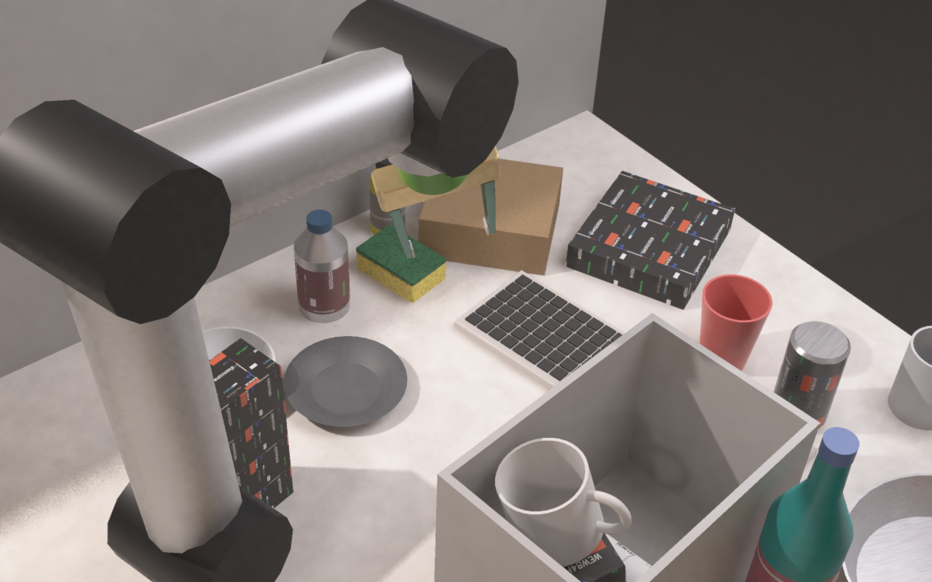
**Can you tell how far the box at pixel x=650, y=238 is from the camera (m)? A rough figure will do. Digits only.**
1.6

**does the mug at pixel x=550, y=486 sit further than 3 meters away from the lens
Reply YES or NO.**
NO

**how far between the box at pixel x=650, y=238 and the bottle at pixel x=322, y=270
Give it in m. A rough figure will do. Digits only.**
0.4

